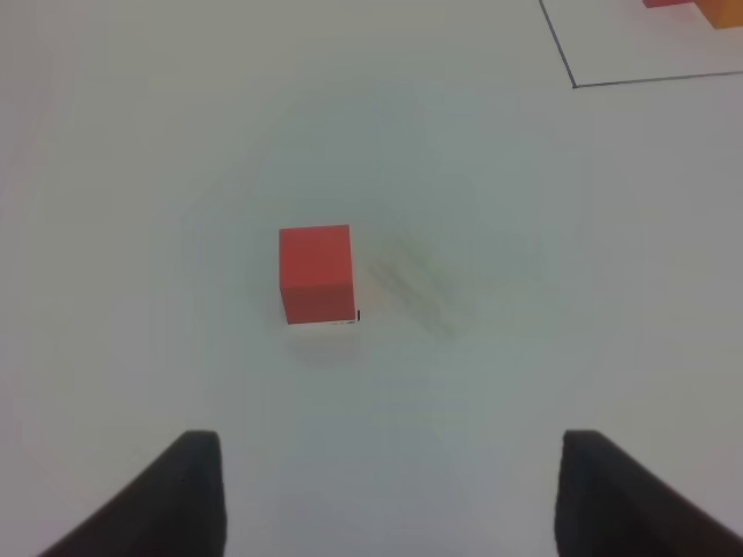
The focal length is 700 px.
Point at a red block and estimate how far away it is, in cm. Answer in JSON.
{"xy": [316, 273], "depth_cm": 37.2}
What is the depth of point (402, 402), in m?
0.37
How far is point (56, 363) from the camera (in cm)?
39.5
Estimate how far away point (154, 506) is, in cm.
9.3
